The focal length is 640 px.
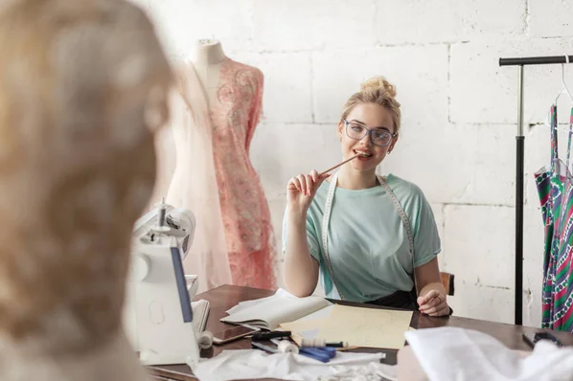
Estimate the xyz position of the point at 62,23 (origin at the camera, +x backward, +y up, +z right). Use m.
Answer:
(-0.39, 0.10, -0.14)

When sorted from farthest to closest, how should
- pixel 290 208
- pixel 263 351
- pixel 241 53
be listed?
pixel 241 53
pixel 290 208
pixel 263 351

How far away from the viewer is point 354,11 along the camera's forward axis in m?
2.78

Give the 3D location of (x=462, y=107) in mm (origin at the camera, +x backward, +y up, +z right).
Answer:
(-2604, 336, 714)

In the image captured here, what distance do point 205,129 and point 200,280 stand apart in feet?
1.91

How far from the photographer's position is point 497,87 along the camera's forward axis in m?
2.53

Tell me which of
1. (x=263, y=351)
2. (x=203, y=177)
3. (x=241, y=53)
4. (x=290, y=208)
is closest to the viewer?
(x=263, y=351)

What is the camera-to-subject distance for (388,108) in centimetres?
202

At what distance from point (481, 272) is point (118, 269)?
245 cm

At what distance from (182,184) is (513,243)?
52.9 inches

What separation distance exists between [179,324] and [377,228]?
0.91 meters

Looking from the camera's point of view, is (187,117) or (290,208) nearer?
(290,208)

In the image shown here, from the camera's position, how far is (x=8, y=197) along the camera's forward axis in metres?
0.40

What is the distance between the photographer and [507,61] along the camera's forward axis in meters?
2.07

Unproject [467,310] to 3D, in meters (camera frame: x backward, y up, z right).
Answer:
(-2.75, -0.52, 0.78)

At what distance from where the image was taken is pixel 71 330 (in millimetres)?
418

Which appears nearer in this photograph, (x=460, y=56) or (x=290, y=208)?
(x=290, y=208)

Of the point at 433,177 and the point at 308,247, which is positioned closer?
the point at 308,247

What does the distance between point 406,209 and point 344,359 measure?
84cm

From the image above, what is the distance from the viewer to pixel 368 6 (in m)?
2.74

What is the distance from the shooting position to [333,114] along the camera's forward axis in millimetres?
2863

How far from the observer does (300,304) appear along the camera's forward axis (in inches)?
64.8

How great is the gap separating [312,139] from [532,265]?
1.08 metres
